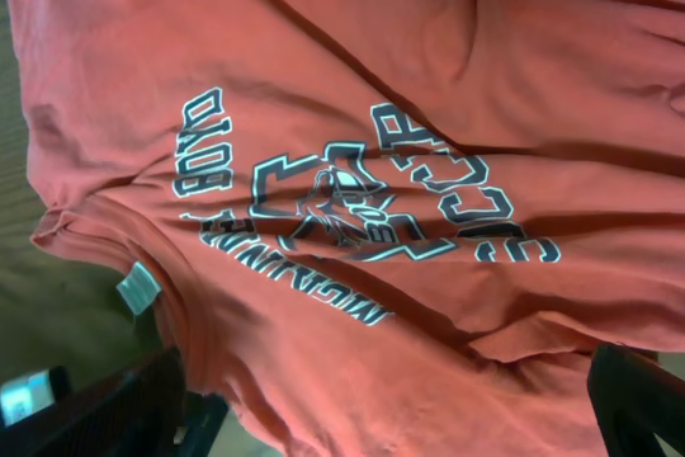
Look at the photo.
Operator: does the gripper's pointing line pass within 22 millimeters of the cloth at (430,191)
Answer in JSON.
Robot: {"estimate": false}
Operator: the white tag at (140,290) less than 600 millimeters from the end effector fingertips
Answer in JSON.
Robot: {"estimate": true}
